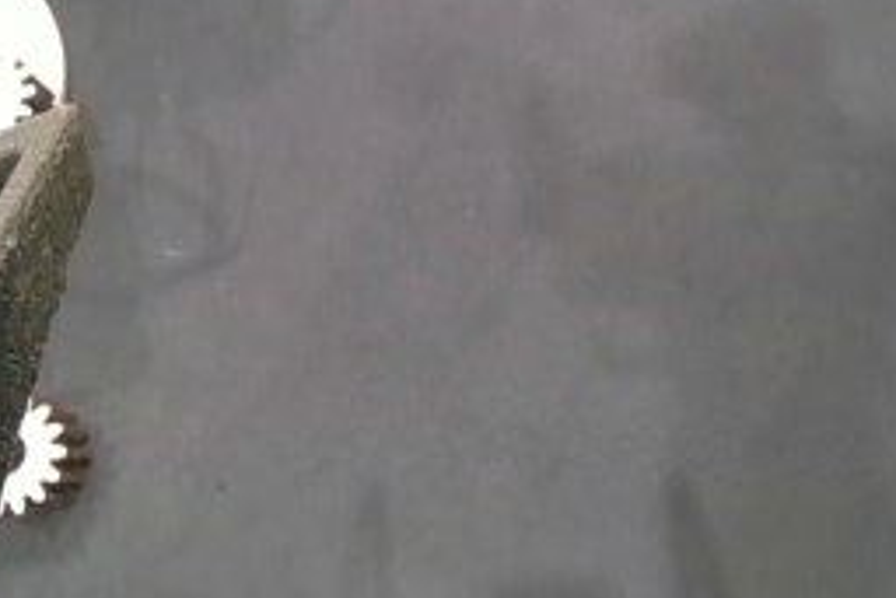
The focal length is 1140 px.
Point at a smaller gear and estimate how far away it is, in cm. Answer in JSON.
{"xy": [43, 484], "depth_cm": 38.7}
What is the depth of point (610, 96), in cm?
43.5
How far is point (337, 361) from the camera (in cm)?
41.5
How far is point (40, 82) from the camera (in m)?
0.444
